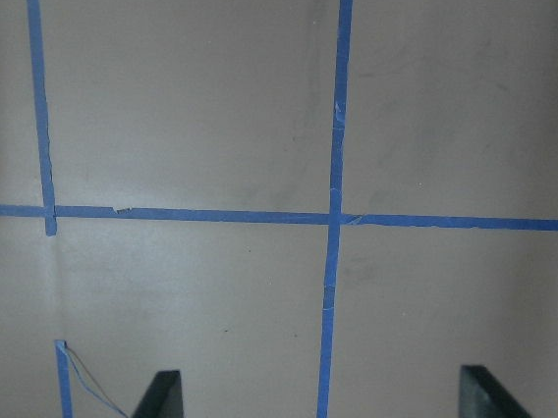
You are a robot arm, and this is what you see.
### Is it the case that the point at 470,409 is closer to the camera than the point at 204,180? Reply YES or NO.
YES

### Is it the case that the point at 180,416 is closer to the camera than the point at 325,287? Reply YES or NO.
YES

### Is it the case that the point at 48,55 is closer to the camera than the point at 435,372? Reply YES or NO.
YES

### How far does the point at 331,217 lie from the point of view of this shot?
39.4 centimetres

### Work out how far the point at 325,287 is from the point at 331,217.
6.6 centimetres

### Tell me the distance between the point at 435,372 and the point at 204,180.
27.9 centimetres

